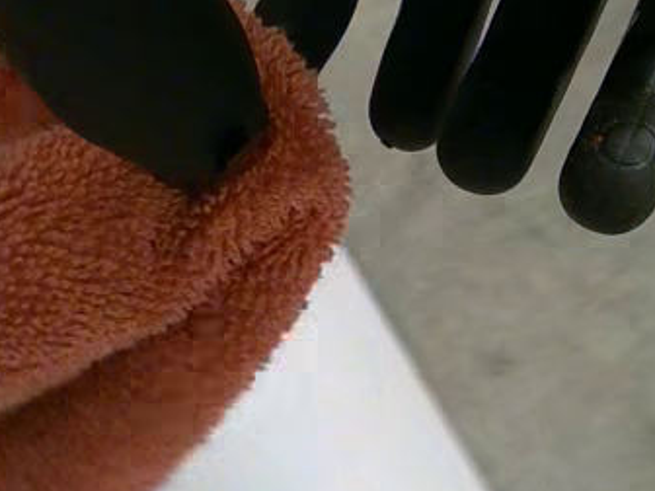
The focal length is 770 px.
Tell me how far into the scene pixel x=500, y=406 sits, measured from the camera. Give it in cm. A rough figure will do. 69cm
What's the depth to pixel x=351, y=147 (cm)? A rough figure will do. 76cm
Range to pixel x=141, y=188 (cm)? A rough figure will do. 9cm
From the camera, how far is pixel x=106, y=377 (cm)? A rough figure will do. 10cm
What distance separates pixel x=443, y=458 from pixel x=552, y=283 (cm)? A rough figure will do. 18cm
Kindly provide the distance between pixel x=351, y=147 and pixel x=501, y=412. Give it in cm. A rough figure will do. 29cm
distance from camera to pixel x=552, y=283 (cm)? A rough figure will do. 66cm
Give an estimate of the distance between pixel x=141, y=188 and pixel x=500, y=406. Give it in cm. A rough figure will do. 63cm
